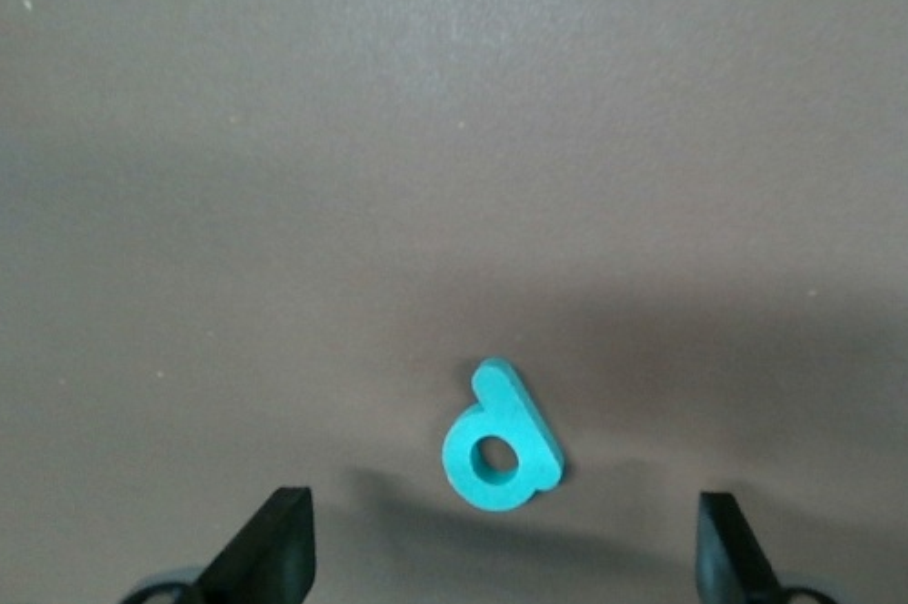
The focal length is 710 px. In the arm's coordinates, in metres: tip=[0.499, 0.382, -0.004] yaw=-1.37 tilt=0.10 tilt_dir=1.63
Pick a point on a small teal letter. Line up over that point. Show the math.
Small teal letter: at (503, 415)
Spot straight below the gripper: (511, 512)
Gap right in the image ≈ 0.000 m
Gap up in the image ≈ 0.025 m
Image right, in the arm's axes = (cos(yaw), sin(yaw)) = (cos(-1.37), sin(-1.37)) = (0.199, -0.980)
Image up, in the arm's axes = (-sin(yaw), cos(yaw)) = (0.980, 0.199)
Move = gap right · image right + gap up · image up = 0.000 · (0.199, -0.980) + 0.025 · (0.980, 0.199) = (0.025, 0.005) m
Target = tip + move = (0.499, 0.382) + (0.025, 0.005) = (0.524, 0.387) m
Distance to move = √(0.025² + 0.005²) = 0.025 m
Already lined up (within 0.02 m)? 0.025 ≥ 0.02, so no
